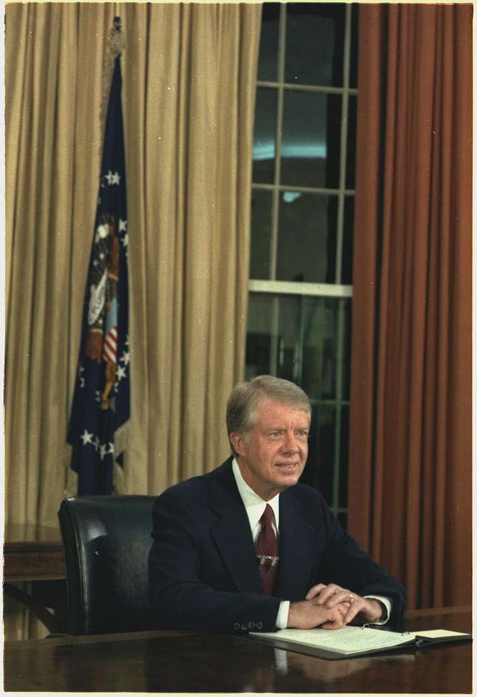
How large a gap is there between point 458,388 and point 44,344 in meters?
2.24

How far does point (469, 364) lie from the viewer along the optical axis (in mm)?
5328

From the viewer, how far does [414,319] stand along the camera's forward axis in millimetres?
5332

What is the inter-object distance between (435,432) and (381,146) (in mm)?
1619

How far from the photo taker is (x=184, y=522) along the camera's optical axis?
8.89ft

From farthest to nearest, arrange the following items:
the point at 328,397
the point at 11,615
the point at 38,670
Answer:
1. the point at 328,397
2. the point at 11,615
3. the point at 38,670

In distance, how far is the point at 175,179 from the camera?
508 cm

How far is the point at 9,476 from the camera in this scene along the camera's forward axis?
478 centimetres

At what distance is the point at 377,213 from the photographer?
5.41m

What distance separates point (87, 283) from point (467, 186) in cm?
215

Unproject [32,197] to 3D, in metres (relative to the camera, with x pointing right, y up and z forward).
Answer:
(-1.03, 0.75, 4.86)

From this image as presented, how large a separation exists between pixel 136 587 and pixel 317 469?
9.47 ft

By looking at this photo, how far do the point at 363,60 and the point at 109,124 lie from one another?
1.48 metres

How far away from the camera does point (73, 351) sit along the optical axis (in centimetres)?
488

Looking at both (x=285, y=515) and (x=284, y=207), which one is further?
(x=284, y=207)

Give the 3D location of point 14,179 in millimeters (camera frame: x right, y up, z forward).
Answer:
(-1113, 841, 4855)

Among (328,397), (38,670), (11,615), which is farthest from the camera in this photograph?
(328,397)

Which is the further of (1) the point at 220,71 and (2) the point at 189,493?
(1) the point at 220,71

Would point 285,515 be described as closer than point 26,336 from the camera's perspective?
Yes

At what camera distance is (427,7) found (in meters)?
5.40

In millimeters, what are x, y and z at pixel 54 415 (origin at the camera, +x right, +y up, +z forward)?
(-919, -334, 4867)

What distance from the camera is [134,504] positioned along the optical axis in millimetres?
2910

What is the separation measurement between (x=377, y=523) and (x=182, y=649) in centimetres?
325
